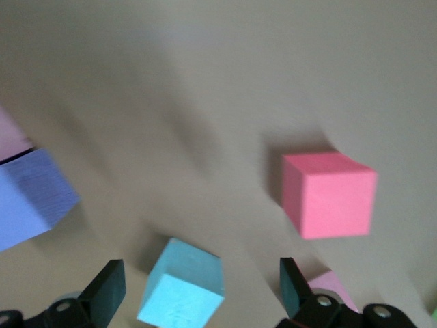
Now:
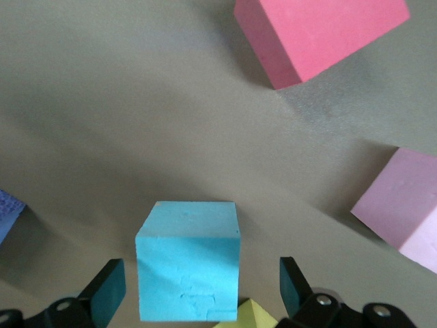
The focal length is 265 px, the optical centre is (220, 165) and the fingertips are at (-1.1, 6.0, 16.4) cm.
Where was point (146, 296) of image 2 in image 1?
[149, 306]
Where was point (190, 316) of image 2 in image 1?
[168, 326]
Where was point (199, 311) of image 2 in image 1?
[175, 326]
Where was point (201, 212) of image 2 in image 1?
[199, 261]
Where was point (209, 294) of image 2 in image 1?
[187, 319]
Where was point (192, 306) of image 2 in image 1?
[172, 322]
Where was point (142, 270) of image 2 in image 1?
[152, 288]
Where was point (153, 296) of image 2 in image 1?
[153, 307]
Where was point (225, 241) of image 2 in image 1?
[213, 294]
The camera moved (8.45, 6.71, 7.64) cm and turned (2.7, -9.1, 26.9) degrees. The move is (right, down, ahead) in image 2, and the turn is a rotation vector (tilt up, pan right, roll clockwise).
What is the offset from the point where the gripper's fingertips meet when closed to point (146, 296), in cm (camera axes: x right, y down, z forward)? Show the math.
In image 1: (149, 306)
Lens distortion: small
Without the rotation = (149, 306) rotated by (-2.7, 9.1, -26.9) degrees = (265, 328)
Disparity in x = 265 - 146 = 119 px
Pixels from centre = 265 - 220 = 45 px
Depth = (focal length * move right - pixels from centre * move ahead) / disparity = (265 * 8.45 - 45 * 7.64) / 119 = (2239.25 - 343.8) / 119 = 1895.45 / 119 = 15.9 cm
Right of the camera = (x - centre x) * depth / focal length = (146 - 220) * 15.9 / 265 = -4.4 cm
Down from the camera = (y - centre y) * depth / focal length = (296 - 165) * 15.9 / 265 = 7.9 cm
Offset = (right, down, depth) - fingertips = (-4.4, 7.9, 15.9) - (-1.1, 6.0, 16.4) = (-3.3, 1.9, -0.5) cm
Is that point where the fingertips would close? no
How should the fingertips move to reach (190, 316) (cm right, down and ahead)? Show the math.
In image 1: (168, 326)
Lens distortion: small
Without the rotation = (168, 326) rotated by (-2.7, 9.1, -26.9) degrees = (292, 341)
Disparity in x = 292 - 190 = 102 px
Pixels from centre = 292 - 220 = 72 px
Depth = (focal length * move right - pixels from centre * move ahead) / disparity = (265 * 8.45 - 72 * 7.64) / 102 = (2239.25 - 550.08) / 102 = 1689.17 / 102 = 16.6 cm
Right of the camera = (x - centre x) * depth / focal length = (190 - 220) * 16.6 / 265 = -1.9 cm
Down from the camera = (y - centre y) * depth / focal length = (316 - 165) * 16.6 / 265 = 9.5 cm
Offset = (right, down, depth) - fingertips = (-1.9, 9.5, 16.6) - (-1.1, 6.0, 16.4) = (-0.8, 3.5, 0.2) cm
Is that point where the fingertips would close? no
